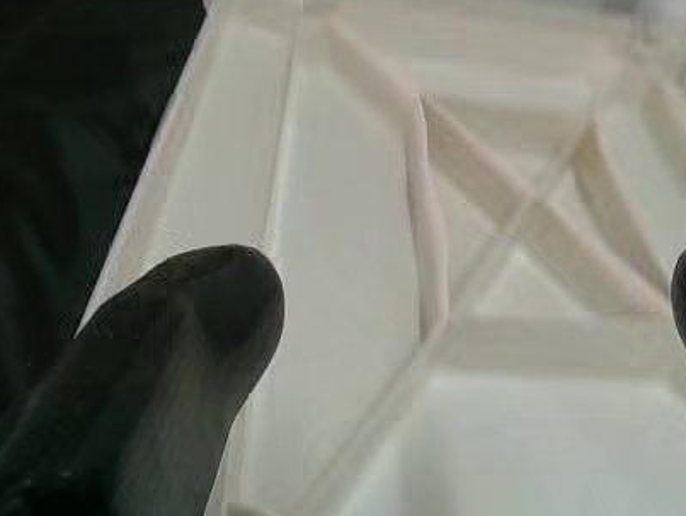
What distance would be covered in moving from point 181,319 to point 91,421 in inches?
0.66

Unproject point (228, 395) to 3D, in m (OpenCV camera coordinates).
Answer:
(-0.014, 0.017, 0.090)

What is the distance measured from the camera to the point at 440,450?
22.5cm

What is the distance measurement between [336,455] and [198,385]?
0.483 ft

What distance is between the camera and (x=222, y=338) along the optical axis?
8.7cm

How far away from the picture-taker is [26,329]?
0.905ft

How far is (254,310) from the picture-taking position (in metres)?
0.096

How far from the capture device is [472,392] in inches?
9.48

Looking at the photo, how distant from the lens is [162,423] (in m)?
0.067

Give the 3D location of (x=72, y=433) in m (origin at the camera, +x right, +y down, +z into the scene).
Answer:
(-0.022, 0.015, 0.061)

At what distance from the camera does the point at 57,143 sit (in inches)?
14.48

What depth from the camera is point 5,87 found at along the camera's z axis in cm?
41.5

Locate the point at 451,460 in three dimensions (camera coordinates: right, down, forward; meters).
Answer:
(0.036, 0.066, 0.222)

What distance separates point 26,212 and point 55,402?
0.289 meters

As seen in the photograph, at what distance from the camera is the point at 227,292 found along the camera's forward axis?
0.292ft
